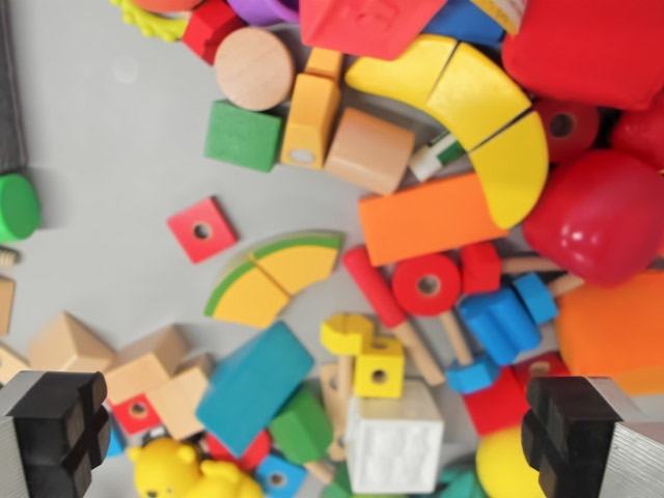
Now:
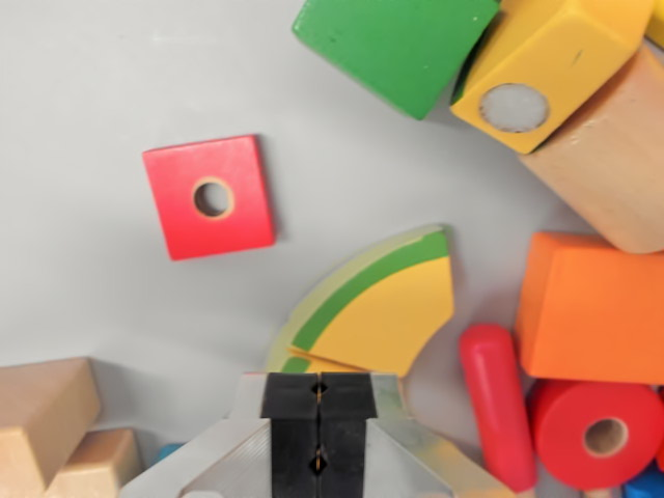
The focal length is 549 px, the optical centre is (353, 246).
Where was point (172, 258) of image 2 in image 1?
[193, 263]
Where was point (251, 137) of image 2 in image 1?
[210, 198]
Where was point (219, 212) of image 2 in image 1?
[206, 235]
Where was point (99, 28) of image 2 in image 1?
[129, 173]
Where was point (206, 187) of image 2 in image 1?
[198, 226]
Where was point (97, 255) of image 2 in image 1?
[161, 273]
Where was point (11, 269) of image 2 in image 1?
[126, 292]
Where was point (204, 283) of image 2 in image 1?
[214, 271]
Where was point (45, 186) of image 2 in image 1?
[128, 249]
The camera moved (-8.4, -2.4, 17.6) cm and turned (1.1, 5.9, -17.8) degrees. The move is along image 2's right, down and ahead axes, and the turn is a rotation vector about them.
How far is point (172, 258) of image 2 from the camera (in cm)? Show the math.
Same point in image 1: (193, 263)
Lens distortion: small
With the camera's turn undone = (193, 263) rotated by (-1.1, -5.9, 17.8) degrees = (131, 214)
Shift in y = 214 - 258 = -44 px
Pixels from centre = 214 - 246 = -32 px
Depth = (focal length * move down - pixels from centre * move ahead) / shift = (549 * (-2.4) - (-32) * 17.6) / (-44) = (-1317.6 - (-563.2)) / (-44) = -754.4 / (-44) = 17.1 cm
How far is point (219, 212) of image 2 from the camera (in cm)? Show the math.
Same point in image 1: (206, 235)
Lens distortion: small
With the camera's turn undone = (206, 235) rotated by (-1.1, -5.9, 17.8) degrees = (154, 190)
Shift in x = 154 - 219 = -65 px
Pixels from centre = 154 - 353 = -199 px
Depth = (focal length * move right - pixels from centre * move ahead) / shift = (549 * (-8.4) - (-199) * 17.6) / (-65) = (-4611.6 - (-3502.4)) / (-65) = -1109.2 / (-65) = 17.1 cm
